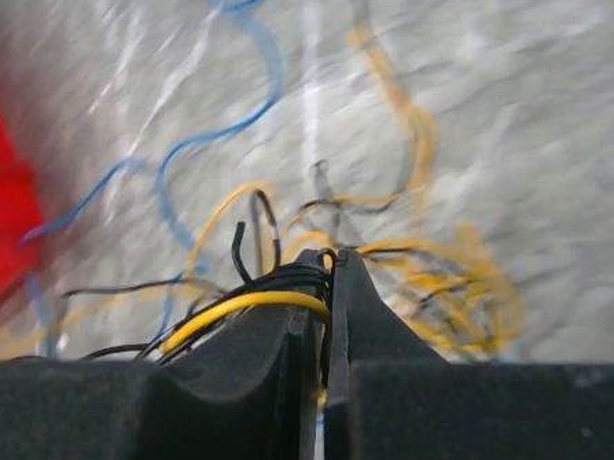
how far away is pixel (528, 4) from the camera in this shot
Reply in plain English. That's 21.4 centimeters.
how far away is pixel (577, 192) from the camera in this shot
Reply in plain English. That's 20.5 centimeters.
how far away is pixel (477, 105) from the camera in this shot
Reply in plain English. That's 22.2 centimeters.
